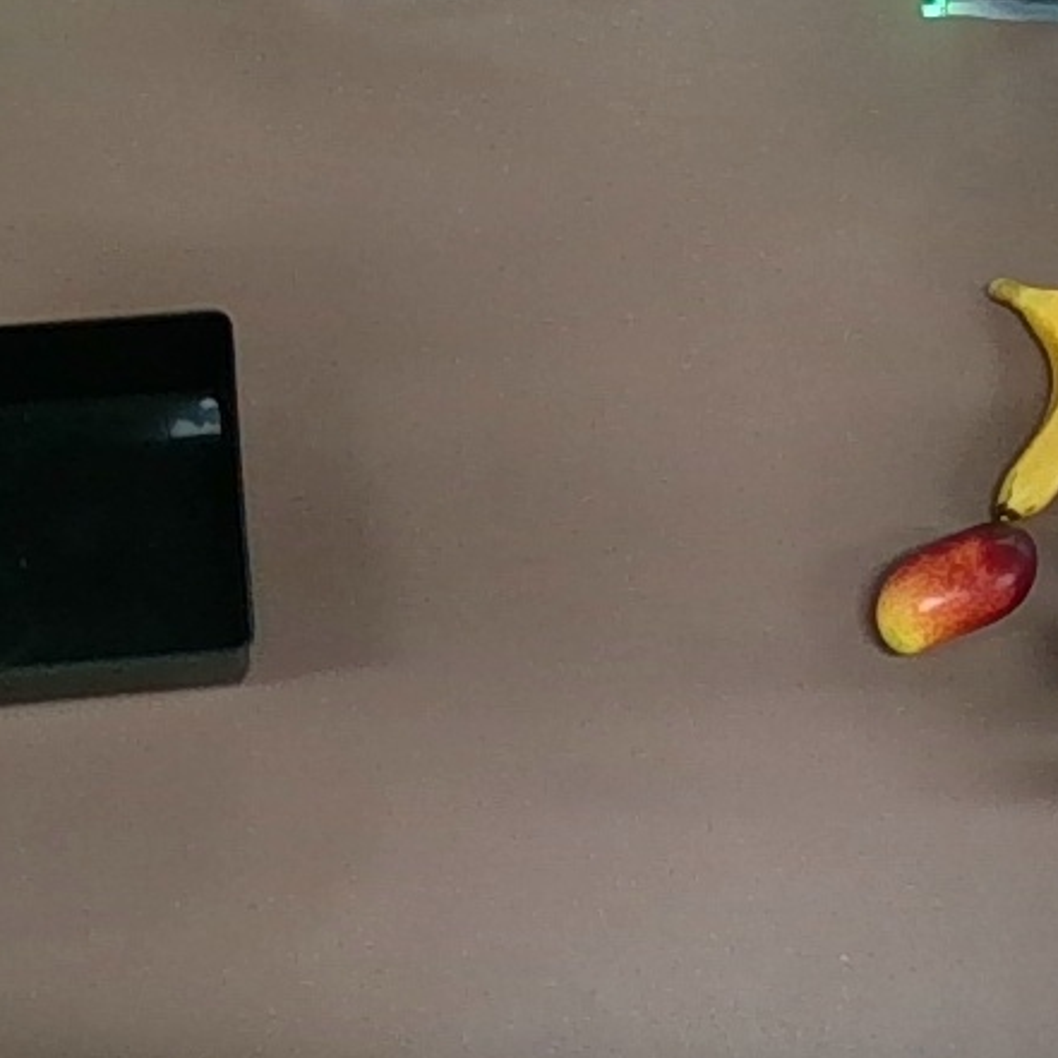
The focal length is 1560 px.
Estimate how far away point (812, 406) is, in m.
1.144
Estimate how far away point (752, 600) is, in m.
1.096
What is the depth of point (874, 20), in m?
1.245
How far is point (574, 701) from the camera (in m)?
1.074
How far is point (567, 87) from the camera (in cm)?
123.2
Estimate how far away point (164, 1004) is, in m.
1.009
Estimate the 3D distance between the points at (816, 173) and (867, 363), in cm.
16.2
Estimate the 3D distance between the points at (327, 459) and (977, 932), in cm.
54.3
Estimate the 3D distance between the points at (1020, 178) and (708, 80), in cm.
25.1
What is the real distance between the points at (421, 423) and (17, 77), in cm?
43.4
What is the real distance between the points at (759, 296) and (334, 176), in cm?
33.6
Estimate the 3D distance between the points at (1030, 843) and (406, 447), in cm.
50.2
